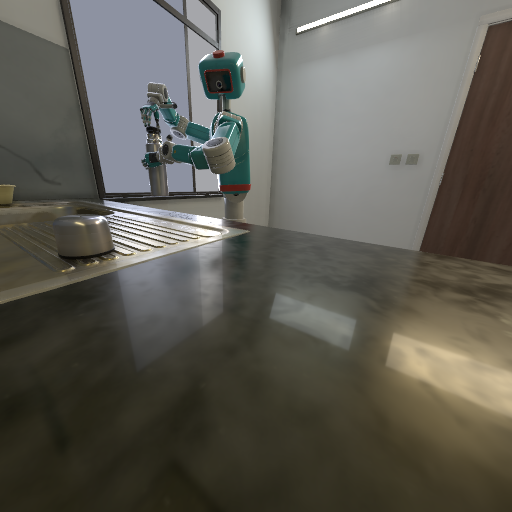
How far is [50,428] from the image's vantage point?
95 mm

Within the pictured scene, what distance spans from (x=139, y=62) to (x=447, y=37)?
2063mm

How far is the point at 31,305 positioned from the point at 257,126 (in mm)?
2303

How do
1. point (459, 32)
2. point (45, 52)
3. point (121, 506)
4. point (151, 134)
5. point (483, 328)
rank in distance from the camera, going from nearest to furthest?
1. point (121, 506)
2. point (483, 328)
3. point (151, 134)
4. point (45, 52)
5. point (459, 32)

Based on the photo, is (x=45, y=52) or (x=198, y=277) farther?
(x=45, y=52)

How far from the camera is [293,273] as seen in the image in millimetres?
269

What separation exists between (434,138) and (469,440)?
2257mm

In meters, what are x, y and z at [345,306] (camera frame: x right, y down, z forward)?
(0.085, 0.048, 0.200)

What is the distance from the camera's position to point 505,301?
22.1 centimetres

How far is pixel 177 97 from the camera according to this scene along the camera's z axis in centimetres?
133.0

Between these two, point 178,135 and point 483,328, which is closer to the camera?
point 483,328

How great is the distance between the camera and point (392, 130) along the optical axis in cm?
177.2

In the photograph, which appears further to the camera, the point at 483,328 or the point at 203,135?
the point at 203,135

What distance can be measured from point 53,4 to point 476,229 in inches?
109.02

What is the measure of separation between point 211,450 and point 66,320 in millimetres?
154

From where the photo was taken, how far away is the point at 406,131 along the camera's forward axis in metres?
1.73

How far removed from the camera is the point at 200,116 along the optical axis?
1.50 m

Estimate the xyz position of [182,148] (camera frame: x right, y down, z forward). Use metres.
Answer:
(-0.226, -0.331, 0.648)

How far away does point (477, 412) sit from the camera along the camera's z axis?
10.9 cm

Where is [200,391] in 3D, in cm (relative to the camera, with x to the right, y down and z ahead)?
(-3.0, 7.3, 11.4)

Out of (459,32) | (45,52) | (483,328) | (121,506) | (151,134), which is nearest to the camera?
(121,506)

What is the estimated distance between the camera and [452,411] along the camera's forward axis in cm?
10.9

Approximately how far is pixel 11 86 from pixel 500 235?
290.9 centimetres
